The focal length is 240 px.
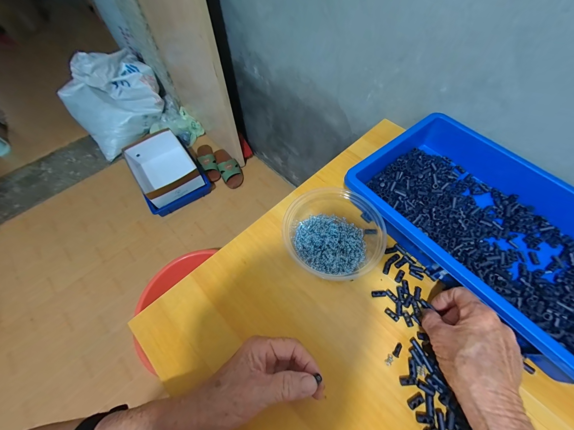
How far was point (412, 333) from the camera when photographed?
1.017 ft

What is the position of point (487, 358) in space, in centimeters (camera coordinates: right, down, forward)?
(18.5, 13.3, 22.4)

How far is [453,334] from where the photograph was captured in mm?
252

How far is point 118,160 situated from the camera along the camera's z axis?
108.0cm

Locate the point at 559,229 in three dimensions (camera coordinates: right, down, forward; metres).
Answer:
(0.425, 0.022, 0.378)

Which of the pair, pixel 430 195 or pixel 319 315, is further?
pixel 430 195

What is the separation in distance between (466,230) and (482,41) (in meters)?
0.271

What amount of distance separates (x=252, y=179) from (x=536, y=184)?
88.4cm

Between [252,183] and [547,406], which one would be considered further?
[252,183]

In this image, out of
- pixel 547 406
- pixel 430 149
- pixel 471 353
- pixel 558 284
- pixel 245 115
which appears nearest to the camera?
pixel 471 353

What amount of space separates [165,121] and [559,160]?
4.501 feet

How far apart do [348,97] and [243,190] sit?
60.5cm

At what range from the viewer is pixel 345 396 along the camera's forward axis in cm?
27.8

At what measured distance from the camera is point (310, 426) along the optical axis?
0.264m

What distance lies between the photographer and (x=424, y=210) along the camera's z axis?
37.4 cm

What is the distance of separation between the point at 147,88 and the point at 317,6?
90.3 centimetres

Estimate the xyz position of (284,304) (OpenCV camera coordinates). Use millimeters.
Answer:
(-3, 125, 336)

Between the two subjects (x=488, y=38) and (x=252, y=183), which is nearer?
(x=488, y=38)

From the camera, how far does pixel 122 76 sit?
3.502 ft

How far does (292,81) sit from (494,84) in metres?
0.450

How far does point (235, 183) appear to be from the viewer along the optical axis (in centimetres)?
104.0

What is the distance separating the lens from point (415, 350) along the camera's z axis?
0.299 m

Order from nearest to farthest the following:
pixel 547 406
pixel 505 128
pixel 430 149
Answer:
pixel 547 406, pixel 505 128, pixel 430 149
